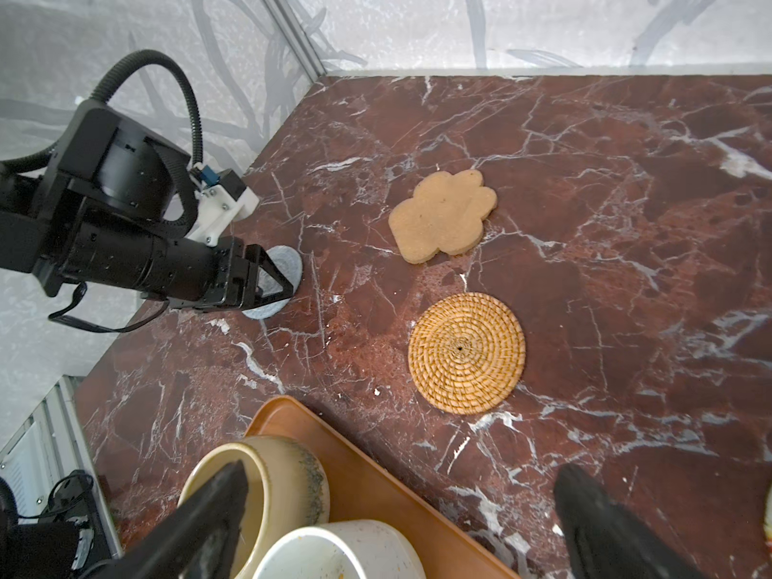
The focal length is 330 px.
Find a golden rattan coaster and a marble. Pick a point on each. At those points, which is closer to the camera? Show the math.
Golden rattan coaster: pixel (467, 348), depth ~ 29.6 cm
Marble: pixel (673, 252), depth ~ 26.6 cm
Depths: 26.6 < 29.6
Closer to the camera: marble
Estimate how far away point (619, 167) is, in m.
0.317
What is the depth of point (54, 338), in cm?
54.8
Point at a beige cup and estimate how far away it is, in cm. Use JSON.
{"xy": [287, 503], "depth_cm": 22.5}
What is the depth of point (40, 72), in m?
0.449
